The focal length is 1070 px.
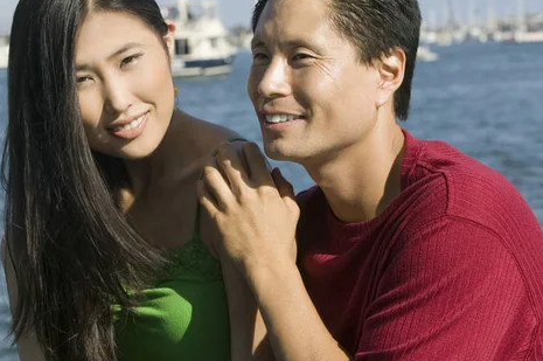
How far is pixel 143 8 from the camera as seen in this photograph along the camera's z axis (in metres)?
2.71

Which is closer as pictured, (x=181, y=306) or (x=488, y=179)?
(x=488, y=179)

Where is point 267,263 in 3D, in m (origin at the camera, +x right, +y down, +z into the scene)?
(-0.01, 0.18, 2.35)

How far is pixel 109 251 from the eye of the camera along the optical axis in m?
2.69

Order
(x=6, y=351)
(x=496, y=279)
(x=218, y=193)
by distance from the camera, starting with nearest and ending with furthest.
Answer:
1. (x=496, y=279)
2. (x=218, y=193)
3. (x=6, y=351)

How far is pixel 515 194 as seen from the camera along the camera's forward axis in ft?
7.37

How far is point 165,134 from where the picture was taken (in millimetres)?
2899

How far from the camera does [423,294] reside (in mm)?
2076

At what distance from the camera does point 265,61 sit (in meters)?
2.42

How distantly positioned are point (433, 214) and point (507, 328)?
0.26 m

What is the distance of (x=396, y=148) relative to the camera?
2467mm

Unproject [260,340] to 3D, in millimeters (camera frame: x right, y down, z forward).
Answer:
(-25, 378, 2550)

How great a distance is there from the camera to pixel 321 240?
8.43ft

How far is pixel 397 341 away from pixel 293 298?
285 mm

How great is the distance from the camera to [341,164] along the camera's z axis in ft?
7.95

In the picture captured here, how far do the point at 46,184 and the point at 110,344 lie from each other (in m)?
0.44

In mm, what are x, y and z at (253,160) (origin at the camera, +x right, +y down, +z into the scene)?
(-41, -46, 2503)

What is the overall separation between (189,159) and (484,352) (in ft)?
3.52

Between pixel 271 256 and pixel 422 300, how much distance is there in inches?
16.0

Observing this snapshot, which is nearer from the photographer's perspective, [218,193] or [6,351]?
[218,193]

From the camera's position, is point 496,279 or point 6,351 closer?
point 496,279

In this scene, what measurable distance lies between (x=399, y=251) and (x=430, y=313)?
0.16 meters

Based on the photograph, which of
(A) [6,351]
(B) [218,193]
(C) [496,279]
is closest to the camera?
(C) [496,279]
